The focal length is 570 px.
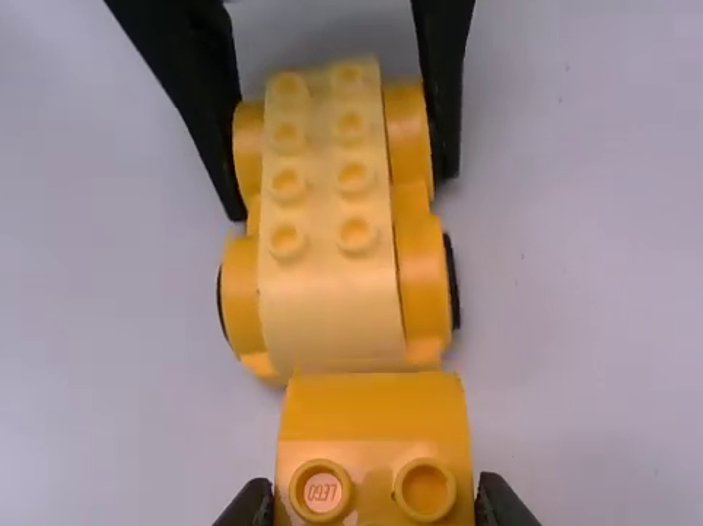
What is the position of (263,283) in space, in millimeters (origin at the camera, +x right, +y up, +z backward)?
(-20, -5, -131)

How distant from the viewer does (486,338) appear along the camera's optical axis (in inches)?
6.09

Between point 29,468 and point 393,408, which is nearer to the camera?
point 393,408

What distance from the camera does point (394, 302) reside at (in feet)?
0.42

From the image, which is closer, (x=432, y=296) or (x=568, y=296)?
(x=432, y=296)

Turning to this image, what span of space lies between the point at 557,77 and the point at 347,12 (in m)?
0.09

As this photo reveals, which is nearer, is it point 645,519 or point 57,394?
point 645,519

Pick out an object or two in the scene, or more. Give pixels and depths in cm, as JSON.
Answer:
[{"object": "car", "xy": [327, 249], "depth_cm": 13.2}]

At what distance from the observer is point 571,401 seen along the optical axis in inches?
5.63

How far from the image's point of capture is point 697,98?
18.2 centimetres

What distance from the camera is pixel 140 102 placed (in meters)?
0.22

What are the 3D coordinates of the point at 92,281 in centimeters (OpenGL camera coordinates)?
(-8.3, -0.6, -18.6)

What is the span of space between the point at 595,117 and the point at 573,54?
0.095 ft

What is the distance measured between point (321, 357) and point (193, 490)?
5.3cm

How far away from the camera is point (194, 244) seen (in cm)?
18.6

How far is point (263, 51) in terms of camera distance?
22.5 cm

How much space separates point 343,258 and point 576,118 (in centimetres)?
10.4

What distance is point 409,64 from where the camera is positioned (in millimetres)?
209
